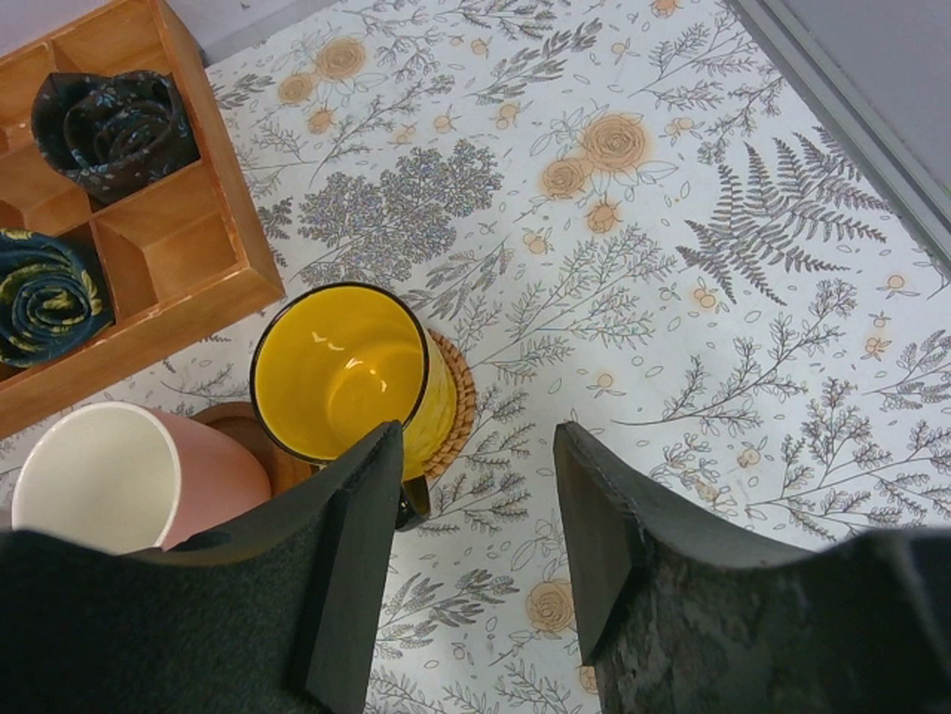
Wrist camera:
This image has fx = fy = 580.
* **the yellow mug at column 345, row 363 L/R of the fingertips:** Left
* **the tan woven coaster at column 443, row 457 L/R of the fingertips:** Left
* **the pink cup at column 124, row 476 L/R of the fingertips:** Left
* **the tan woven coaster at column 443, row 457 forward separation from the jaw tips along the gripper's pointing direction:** 10 centimeters
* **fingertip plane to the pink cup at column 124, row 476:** 7 centimeters
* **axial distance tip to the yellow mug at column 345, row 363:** 14 centimeters
